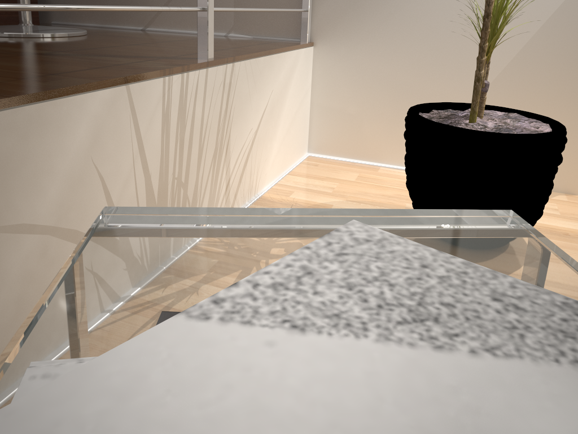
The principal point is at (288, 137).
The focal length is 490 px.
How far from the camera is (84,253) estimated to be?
37 centimetres

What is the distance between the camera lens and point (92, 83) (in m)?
0.81

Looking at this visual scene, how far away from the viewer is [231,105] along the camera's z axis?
1.30 metres

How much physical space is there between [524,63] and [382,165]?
608mm

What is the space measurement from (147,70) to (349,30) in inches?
40.9

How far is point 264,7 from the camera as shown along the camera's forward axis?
1.93m

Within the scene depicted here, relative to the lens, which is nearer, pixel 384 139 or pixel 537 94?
pixel 537 94

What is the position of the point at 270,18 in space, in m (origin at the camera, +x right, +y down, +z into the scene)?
(-0.07, -0.46, 1.93)

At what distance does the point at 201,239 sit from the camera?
41cm

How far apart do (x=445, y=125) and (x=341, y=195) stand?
0.55 m

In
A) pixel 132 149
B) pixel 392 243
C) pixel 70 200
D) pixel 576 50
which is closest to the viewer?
pixel 392 243

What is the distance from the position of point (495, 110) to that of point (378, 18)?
603mm

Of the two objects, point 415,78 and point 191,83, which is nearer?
point 191,83

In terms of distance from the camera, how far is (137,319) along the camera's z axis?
0.30 meters

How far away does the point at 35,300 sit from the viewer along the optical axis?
0.75 m

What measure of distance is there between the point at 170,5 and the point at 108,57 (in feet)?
3.32

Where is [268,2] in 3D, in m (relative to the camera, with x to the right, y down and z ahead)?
(-0.08, -0.52, 1.92)

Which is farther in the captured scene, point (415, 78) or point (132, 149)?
point (415, 78)

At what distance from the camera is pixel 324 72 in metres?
1.90

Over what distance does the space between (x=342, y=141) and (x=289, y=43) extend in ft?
1.44

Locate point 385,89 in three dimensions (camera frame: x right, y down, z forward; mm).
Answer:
(358, -179, 1838)

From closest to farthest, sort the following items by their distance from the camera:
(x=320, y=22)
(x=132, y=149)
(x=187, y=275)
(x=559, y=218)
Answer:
(x=187, y=275) → (x=132, y=149) → (x=559, y=218) → (x=320, y=22)

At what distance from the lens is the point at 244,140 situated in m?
1.40
